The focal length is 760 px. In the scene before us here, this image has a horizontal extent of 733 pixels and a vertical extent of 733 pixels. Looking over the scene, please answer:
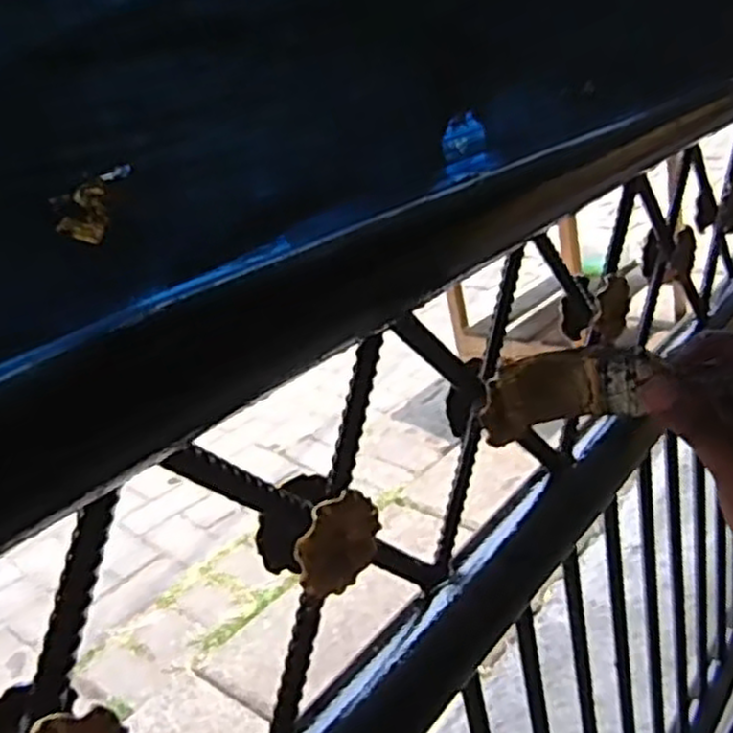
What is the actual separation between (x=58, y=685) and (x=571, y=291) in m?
0.33

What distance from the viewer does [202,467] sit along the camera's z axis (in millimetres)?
267

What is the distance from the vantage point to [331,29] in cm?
23.9

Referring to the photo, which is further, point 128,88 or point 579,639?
point 579,639

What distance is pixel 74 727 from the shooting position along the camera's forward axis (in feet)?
0.75

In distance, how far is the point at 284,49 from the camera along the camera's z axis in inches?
8.97

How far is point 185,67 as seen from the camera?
208mm

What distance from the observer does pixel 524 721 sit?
1.08 metres

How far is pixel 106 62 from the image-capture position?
194 millimetres

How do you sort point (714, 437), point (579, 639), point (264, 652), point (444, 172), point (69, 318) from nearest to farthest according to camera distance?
point (69, 318), point (444, 172), point (714, 437), point (579, 639), point (264, 652)

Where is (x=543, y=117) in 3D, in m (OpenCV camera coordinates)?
(0.079, -0.107, 0.327)

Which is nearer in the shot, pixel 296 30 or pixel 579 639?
pixel 296 30

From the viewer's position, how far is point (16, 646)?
160.0cm

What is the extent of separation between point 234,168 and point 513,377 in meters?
0.18

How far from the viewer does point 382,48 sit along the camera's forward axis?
25.9 cm

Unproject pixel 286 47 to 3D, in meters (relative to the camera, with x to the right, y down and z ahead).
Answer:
(-0.021, -0.090, 0.228)

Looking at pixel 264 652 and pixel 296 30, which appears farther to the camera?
pixel 264 652

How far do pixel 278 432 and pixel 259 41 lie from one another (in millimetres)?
1933

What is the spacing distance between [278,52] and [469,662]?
0.939ft

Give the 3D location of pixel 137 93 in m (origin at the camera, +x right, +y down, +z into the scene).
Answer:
(-0.053, -0.066, 0.201)

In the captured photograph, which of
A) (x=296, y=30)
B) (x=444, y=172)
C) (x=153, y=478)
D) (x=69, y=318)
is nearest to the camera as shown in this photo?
(x=69, y=318)

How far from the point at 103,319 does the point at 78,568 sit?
0.277ft

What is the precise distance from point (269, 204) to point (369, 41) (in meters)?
0.07
